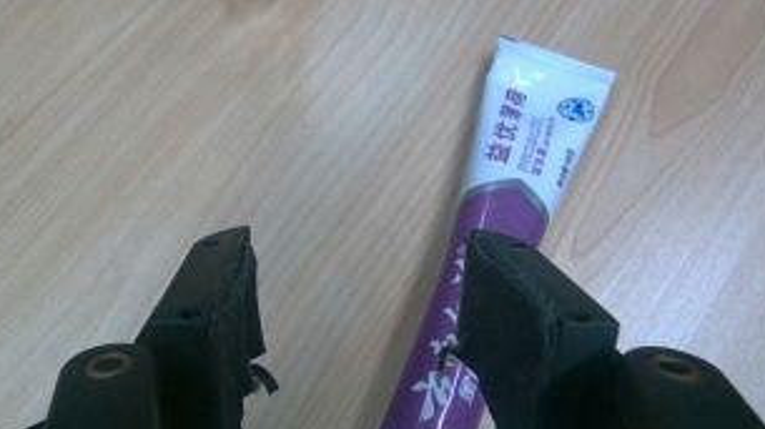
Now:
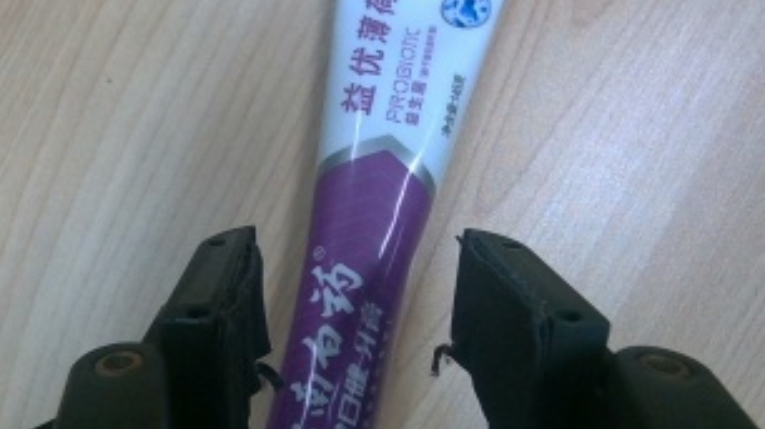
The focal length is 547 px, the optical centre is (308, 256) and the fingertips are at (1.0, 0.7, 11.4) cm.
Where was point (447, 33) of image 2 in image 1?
[562, 123]
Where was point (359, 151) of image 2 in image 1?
[496, 186]
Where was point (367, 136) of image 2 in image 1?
[503, 177]
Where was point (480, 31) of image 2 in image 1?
[586, 125]
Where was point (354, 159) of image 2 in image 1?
[492, 191]
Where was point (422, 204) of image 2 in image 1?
[539, 232]
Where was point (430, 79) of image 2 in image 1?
[550, 148]
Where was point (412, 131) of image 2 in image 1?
[536, 179]
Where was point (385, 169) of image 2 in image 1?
[515, 199]
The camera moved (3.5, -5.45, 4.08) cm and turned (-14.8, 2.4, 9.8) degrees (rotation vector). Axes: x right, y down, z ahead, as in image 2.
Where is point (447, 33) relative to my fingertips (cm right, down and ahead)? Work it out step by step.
Same point in image 1: (562, 123)
Lens distortion: small
Without the rotation = (562, 123) rotated by (14.8, -2.4, -9.8) degrees = (521, -81)
Shift in y = -81 - 33 = -114 px
Pixels from centre = -81 - 256 = -337 px
Depth = (focal length × move down - pixels from centre × move ahead) / shift = (547 × (-5.45) - (-337) × 4.08) / (-114) = (-2981.15 - (-1374.96)) / (-114) = -1606.19 / (-114) = 14.1 cm
Right of the camera = (x - centre x) × depth / focal length = (447 - 308) × 14.1 / 547 = 3.6 cm
Down from the camera = (y - centre y) × depth / focal length = (33 - 256) × 14.1 / 547 = -5.7 cm
Offset = (right, down, depth) - fingertips = (3.6, -5.7, 14.1) - (1.0, 0.7, 11.4) = (2.6, -6.4, 2.7) cm
If I closed now, would that point be between the fingertips? no
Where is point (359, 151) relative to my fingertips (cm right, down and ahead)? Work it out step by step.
Same point in image 1: (496, 186)
Lens distortion: small
Without the rotation = (496, 186) rotated by (14.8, -2.4, -9.8) degrees = (456, 4)
Shift in y = 4 - 151 = -147 px
Pixels from centre = 4 - 256 = -252 px
Depth = (focal length × move down - pixels from centre × move ahead) / shift = (547 × (-5.45) - (-252) × 4.08) / (-147) = (-2981.15 - (-1028.16)) / (-147) = -1952.99 / (-147) = 13.3 cm
Right of the camera = (x - centre x) × depth / focal length = (359 - 308) × 13.3 / 547 = 1.2 cm
Down from the camera = (y - centre y) × depth / focal length = (151 - 256) × 13.3 / 547 = -2.6 cm
Offset = (right, down, depth) - fingertips = (1.2, -2.6, 13.3) - (1.0, 0.7, 11.4) = (0.2, -3.3, 1.9) cm
If I closed now, would that point be between the fingertips? no
